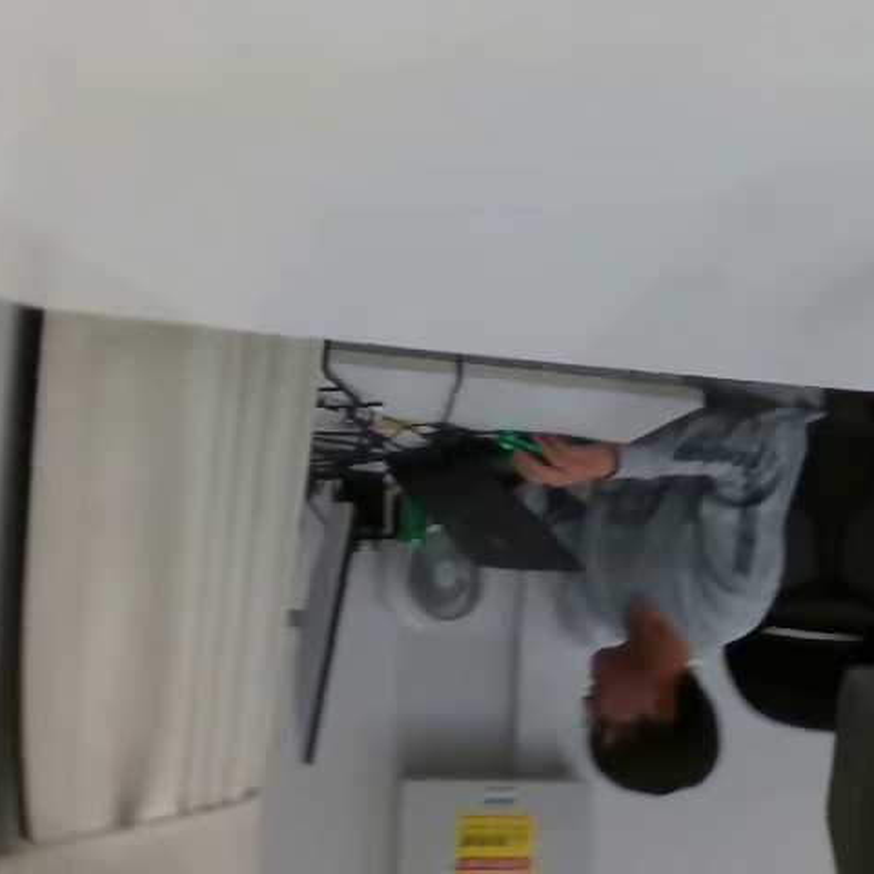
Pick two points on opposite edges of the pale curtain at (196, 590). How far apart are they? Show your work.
Real span ≈ 18.3 cm
Endpoints: (27, 575), (290, 599)
Span in pixels = √((290 - 27)² + (599 - 575)²) = 264 px
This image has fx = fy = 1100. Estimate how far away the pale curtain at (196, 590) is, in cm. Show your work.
Distance from the camera = focal length × real span / span in pixels = 1100 × 18.3 / 264 = 76.2 cm
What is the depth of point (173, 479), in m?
0.745
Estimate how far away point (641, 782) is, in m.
1.917
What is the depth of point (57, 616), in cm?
72.5
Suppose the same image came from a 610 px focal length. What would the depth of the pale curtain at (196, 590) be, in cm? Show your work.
Distance from the camera = focal length × real span / span in pixels = 610 × 18.3 / 264 = 42.3 cm
